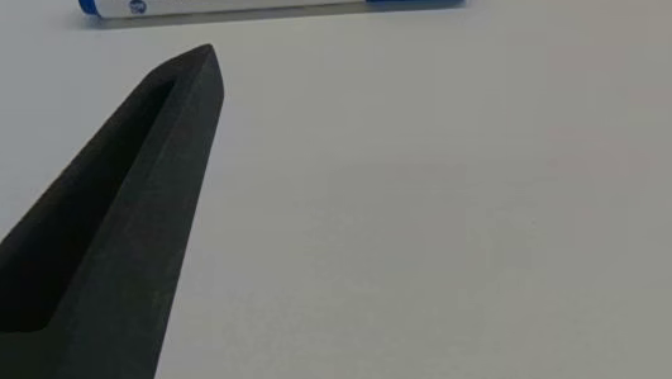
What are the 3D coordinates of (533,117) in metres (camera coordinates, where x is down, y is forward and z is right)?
(-0.022, 0.250, 0.062)

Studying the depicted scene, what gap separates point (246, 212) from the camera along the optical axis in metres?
0.24

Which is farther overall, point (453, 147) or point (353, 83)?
point (353, 83)

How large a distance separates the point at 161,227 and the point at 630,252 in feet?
0.48

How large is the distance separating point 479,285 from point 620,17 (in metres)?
0.13

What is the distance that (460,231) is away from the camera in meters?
0.23

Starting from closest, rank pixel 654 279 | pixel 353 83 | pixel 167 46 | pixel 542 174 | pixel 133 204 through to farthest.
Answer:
pixel 133 204
pixel 654 279
pixel 542 174
pixel 353 83
pixel 167 46

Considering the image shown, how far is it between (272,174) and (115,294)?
0.546 feet

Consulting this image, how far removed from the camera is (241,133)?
10.57 inches

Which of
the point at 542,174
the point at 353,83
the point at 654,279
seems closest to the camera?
the point at 654,279

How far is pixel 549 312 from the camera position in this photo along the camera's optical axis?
0.20 meters

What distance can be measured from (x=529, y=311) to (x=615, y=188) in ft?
0.16

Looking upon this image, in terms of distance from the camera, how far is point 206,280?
0.756ft

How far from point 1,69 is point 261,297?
0.501 ft

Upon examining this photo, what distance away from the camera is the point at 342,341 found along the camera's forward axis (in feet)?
0.69

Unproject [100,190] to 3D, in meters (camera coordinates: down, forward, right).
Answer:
(0.000, 0.097, -0.026)

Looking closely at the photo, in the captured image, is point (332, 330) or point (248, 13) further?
point (248, 13)

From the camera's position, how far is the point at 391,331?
209 millimetres

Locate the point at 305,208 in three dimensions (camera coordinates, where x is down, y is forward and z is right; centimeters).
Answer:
(0.5, 24.1, -0.8)

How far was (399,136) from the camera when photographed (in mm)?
255

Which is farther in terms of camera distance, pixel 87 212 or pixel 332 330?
pixel 332 330

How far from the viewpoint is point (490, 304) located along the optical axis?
0.682 ft

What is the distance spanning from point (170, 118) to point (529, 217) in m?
0.14
